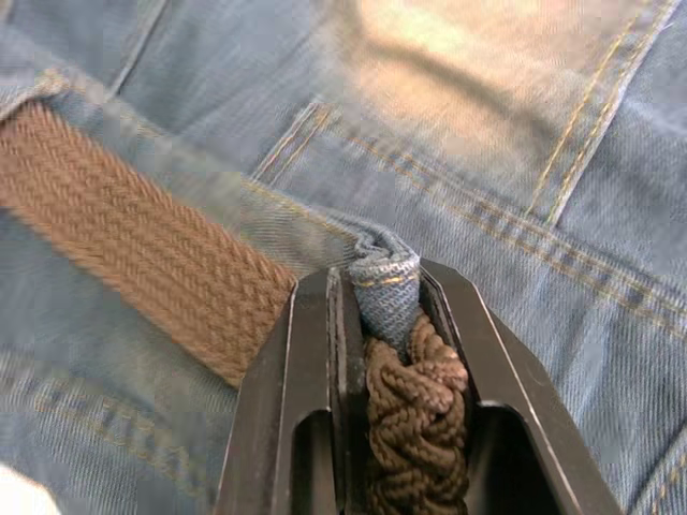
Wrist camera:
[request] If you stretched a string from the point at 331,256 straight to the point at 237,245, how long would it be? Use cm.
[reply] 2.3 centimeters.
[request] Give an estimate of the distance between the point at 405,130 and the point at 413,18. Use cm.
[reply] 5.6 centimeters.
[request] Of the point at 278,71 and the point at 331,256, which is a longer way from the camera?
[reply] The point at 278,71.
[request] Is the separation between the point at 237,245 and the camera under 23 centimeters?
[reply] Yes.
[request] What's the depth to the point at 405,130? Use cm.
[reply] 14.0 centimeters.
[request] How far is the point at 413,18 beyond the point at 99,175 as seen from the camera? Use cm.
[reply] 4.3 centimeters.
[request] Next, the distance between the point at 278,71 and the point at 99,175. Use cm.
[reply] 7.5 centimeters.
